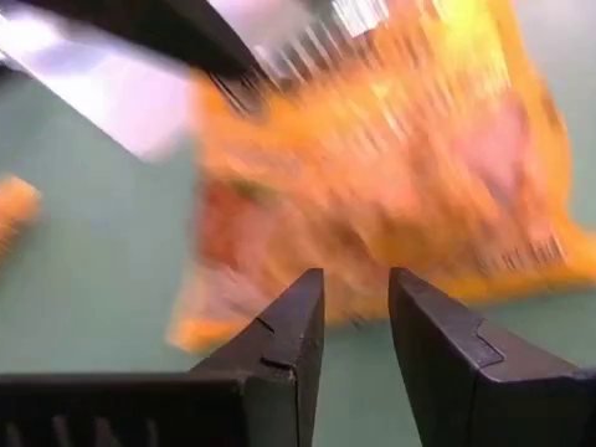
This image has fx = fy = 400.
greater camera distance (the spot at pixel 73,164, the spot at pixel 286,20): the spot at pixel 73,164
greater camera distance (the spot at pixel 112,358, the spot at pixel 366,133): the spot at pixel 112,358
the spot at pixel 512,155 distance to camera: 103 mm
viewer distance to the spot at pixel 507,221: 101 mm
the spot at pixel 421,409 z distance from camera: 86 mm
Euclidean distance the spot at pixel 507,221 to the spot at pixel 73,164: 274 mm
